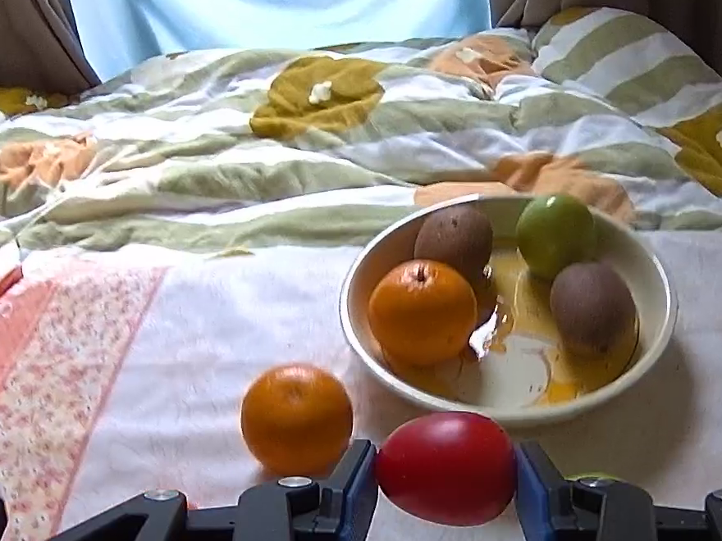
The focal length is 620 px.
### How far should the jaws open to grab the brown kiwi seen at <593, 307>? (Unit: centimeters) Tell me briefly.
Something like 4.8 centimeters.

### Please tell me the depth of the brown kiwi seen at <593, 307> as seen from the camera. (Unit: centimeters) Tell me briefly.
Maybe 34.0 centimeters.

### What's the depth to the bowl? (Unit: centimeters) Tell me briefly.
Roughly 34.8 centimeters from the viewpoint.

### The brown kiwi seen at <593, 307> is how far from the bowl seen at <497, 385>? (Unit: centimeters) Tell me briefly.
They're about 7.0 centimeters apart.

